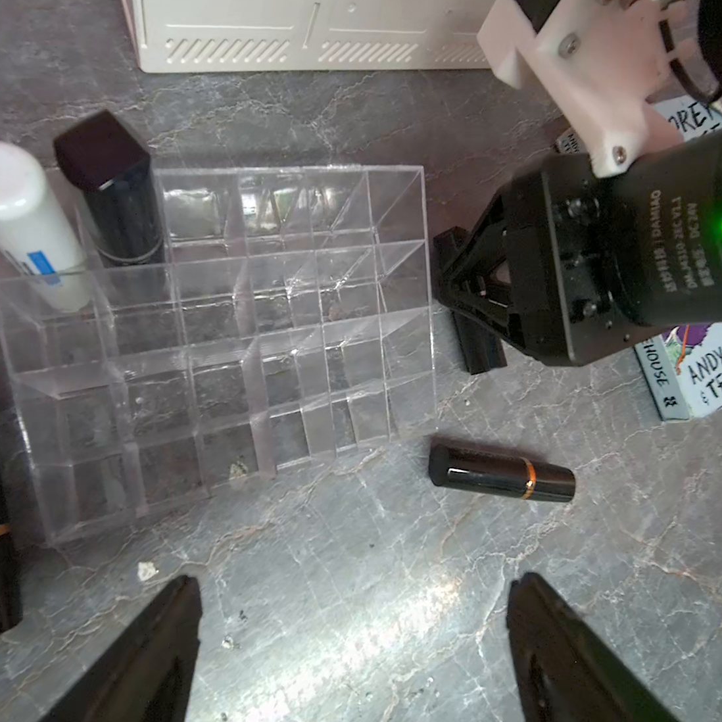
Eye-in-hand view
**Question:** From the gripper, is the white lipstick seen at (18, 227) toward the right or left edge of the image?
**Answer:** Left

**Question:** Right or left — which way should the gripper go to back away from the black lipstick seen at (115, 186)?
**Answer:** Right

